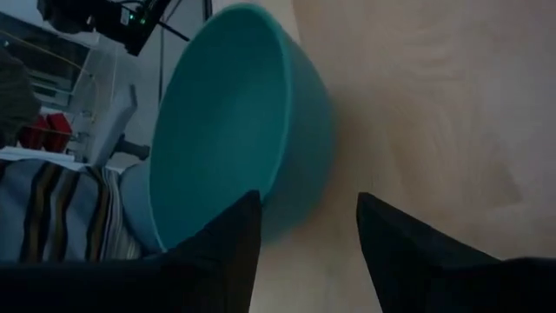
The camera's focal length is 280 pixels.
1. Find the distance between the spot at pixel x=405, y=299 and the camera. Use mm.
71mm.
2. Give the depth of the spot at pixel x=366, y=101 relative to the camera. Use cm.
17.4cm.
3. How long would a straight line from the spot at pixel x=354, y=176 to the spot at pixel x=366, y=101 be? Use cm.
4.7cm.
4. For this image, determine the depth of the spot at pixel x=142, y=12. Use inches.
20.4in.
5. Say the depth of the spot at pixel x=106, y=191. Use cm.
55.3cm.
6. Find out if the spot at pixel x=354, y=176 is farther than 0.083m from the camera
Yes.
